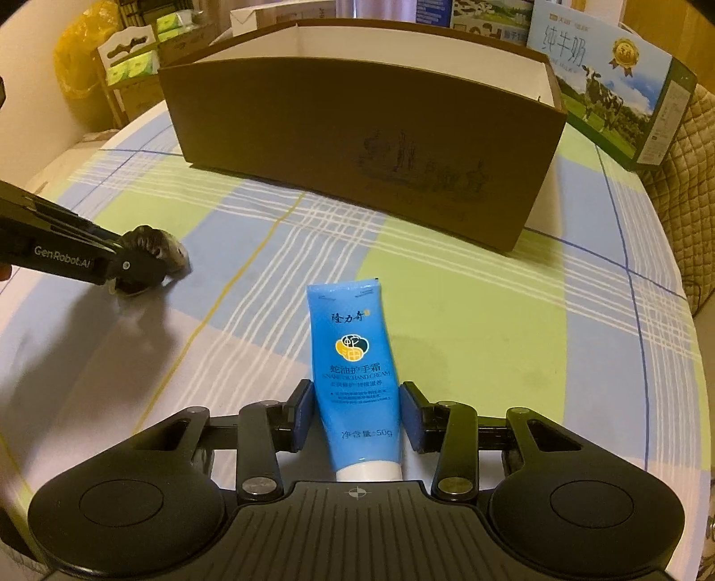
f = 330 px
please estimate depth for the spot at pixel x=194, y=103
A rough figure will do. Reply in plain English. That's 23 centimeters.
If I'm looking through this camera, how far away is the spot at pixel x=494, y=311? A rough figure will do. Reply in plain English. 20 centimeters or so.
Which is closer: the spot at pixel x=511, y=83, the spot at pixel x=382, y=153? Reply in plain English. I'd say the spot at pixel x=382, y=153.
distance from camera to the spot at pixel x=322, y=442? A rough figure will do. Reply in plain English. Approximately 14 centimeters.
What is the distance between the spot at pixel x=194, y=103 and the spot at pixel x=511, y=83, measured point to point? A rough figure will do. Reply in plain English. I get 35 centimeters.
